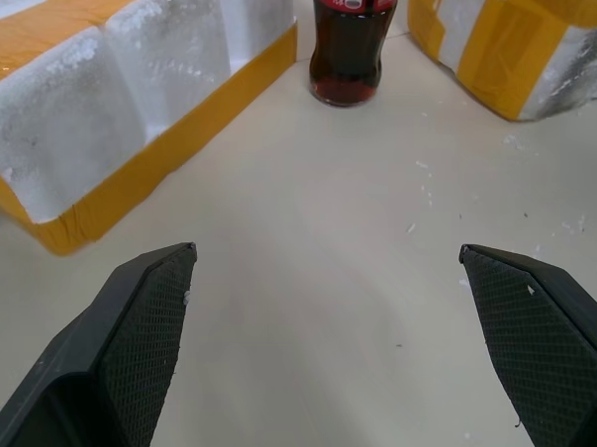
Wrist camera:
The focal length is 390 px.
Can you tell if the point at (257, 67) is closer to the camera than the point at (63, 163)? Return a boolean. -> false
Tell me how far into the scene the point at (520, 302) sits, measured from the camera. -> around 7.8 centimeters
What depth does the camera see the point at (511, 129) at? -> around 27.8 centimeters
